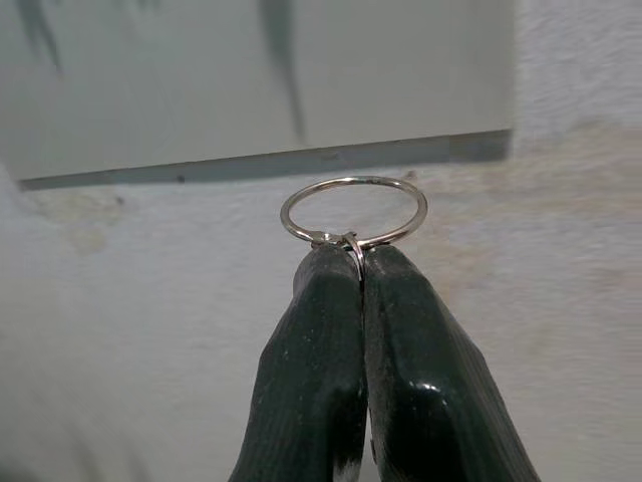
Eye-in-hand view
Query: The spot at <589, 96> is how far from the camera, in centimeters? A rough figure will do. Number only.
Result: 12
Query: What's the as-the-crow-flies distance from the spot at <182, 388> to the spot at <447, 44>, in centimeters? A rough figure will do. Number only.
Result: 31
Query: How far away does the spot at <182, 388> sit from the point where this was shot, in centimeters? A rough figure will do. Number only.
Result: 32
